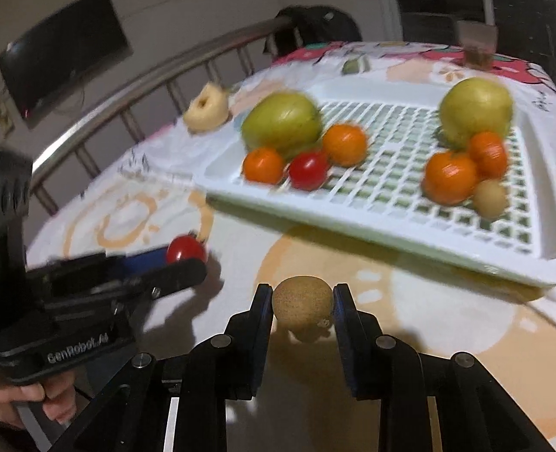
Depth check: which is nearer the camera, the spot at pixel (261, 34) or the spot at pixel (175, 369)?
The spot at pixel (175, 369).
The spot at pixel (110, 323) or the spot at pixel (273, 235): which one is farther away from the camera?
The spot at pixel (273, 235).
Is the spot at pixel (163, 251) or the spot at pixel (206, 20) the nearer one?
The spot at pixel (163, 251).
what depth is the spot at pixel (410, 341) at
Roughly 4.8 in.
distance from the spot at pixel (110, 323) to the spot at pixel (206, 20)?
Roughly 81.1 in.
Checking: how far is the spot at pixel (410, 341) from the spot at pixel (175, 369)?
Roughly 4.6 in.
